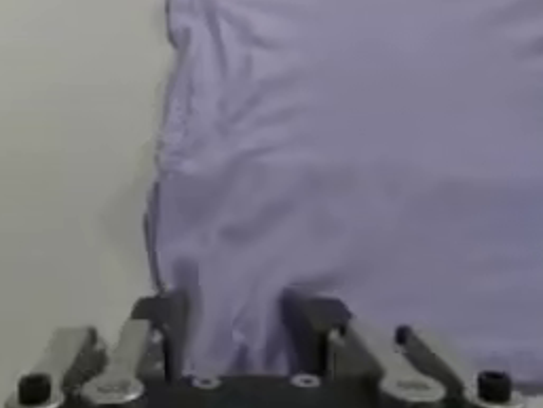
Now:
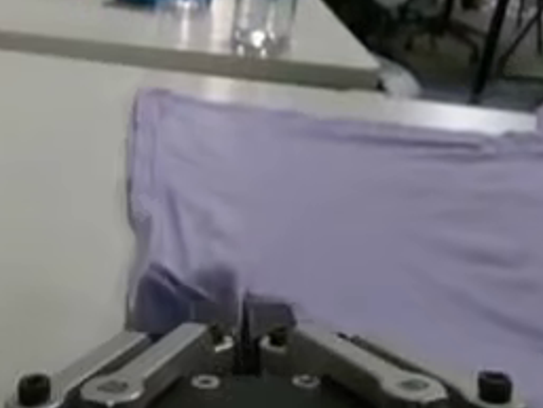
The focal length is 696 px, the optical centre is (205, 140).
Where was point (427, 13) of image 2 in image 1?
out of view
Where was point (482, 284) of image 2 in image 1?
out of view
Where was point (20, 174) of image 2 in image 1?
[61, 13]
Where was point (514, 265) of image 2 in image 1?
out of view
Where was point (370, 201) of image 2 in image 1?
[429, 5]
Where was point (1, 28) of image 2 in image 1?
out of view
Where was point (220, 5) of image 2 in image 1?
out of view
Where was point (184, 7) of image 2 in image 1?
out of view
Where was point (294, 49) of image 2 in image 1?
out of view
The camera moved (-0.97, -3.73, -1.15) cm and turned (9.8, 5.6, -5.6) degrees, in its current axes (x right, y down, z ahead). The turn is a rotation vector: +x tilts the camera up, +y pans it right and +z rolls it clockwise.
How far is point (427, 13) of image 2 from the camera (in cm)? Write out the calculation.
Match in image 1: out of view, so can't triangulate
Depth by eye ≈ 398.8 cm
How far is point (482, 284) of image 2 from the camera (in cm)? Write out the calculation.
Match in image 1: out of view, so can't triangulate
Depth by eye ≈ 38.3 cm
